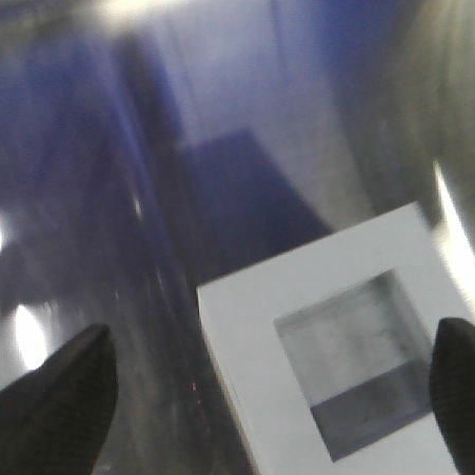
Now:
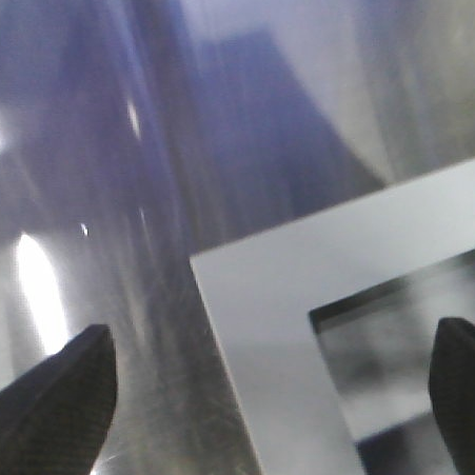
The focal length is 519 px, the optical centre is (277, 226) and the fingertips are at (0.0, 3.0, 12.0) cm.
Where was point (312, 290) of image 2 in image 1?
[276, 307]
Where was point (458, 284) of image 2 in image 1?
[374, 301]
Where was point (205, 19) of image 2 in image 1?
[202, 127]
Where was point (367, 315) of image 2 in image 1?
[314, 323]
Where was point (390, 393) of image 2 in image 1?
[332, 374]
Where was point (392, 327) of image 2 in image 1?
[332, 330]
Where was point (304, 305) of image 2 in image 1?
[271, 317]
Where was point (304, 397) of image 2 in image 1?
[275, 379]
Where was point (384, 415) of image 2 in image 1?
[329, 388]
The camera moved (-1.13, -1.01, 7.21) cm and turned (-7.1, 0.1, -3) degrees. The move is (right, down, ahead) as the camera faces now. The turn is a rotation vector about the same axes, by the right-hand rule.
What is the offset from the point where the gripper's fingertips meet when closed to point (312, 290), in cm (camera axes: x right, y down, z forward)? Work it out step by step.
Same point in image 1: (276, 307)
Lens distortion: small
With the camera's turn undone = (276, 307) rotated by (7.1, -0.1, 3) degrees = (273, 242)
Shift in y = 242 − 290 = -48 px
Pixels from centre = 242 − 226 = 16 px
Depth = (focal length × move down − pixels from centre × move ahead) / shift = (519 × (-1.01) − 16 × 7.21) / (-48) = (-524.19 − 115.36) / (-48) = -639.55 / (-48) = 13.3 cm
Right of the camera = (x − centre x) × depth / focal length = (312 − 277) × 13.3 / 519 = 0.9 cm
Down from the camera = (y − centre y) × depth / focal length = (290 − 226) × 13.3 / 519 = 1.6 cm
Offset = (right, down, depth) − fingertips = (0.9, 1.6, 13.3) − (0.0, 3.0, 12.0) = (0.9, -1.4, 1.3) cm
Between the fingers? no
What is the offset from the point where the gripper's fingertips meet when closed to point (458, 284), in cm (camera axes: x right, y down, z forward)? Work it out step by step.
Same point in image 1: (374, 301)
Lens distortion: small
With the camera's turn undone = (374, 301) rotated by (7.1, -0.1, 3) degrees = (370, 241)
Shift in x = 370 − 458 = -88 px
Pixels from centre = 370 − 277 = 93 px
Depth = (focal length × move right − pixels from centre × move ahead) / shift = (519 × (-1.13) − 93 × 7.21) / (-88) = (-586.47 − 670.53) / (-88) = -1257 / (-88) = 14.3 cm
Right of the camera = (x − centre x) × depth / focal length = (458 − 277) × 14.3 / 519 = 5.0 cm
Down from the camera = (y − centre y) × depth / focal length = (284 − 226) × 14.3 / 519 = 1.6 cm
Offset = (right, down, depth) − fingertips = (5.0, 1.6, 14.3) − (0.0, 3.0, 12.0) = (5.0, -1.4, 2.3) cm
Between the fingers? no
